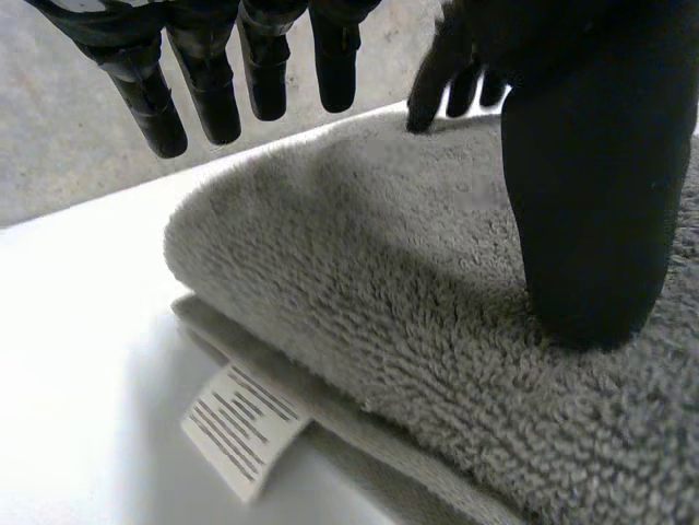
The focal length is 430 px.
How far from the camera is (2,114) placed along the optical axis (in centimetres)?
46.5

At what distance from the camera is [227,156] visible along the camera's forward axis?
615 millimetres

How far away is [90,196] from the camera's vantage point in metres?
0.53

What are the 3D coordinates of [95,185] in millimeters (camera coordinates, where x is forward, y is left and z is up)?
(534, 320, 101)

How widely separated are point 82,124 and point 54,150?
4.5 cm

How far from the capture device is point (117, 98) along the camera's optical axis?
522 mm

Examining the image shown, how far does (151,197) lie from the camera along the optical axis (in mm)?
501

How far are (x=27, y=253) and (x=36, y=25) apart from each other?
261mm

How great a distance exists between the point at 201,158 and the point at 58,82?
0.587ft

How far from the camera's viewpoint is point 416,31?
750 millimetres

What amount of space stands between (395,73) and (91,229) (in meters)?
0.56

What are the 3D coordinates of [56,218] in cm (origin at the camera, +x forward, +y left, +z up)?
(48.8, 33.8, 5.5)

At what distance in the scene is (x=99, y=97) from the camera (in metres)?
0.51

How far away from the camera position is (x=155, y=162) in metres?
0.57

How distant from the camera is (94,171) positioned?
0.53 m

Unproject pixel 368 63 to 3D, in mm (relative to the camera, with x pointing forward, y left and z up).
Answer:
(713, -30, 338)
